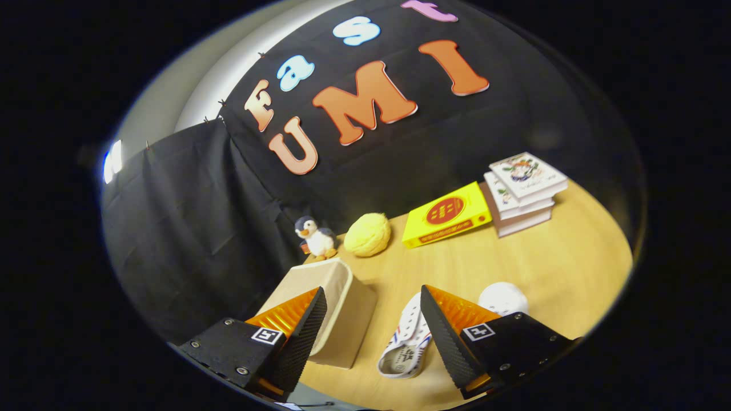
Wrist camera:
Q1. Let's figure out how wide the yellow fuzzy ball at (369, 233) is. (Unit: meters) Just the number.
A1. 0.152

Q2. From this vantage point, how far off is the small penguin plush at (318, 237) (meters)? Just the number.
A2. 0.742

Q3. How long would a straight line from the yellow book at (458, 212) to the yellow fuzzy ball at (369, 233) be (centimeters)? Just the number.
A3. 28.7

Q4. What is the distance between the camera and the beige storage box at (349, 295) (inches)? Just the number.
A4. 12.4

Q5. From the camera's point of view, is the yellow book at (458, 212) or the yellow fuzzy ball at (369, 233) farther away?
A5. yellow fuzzy ball

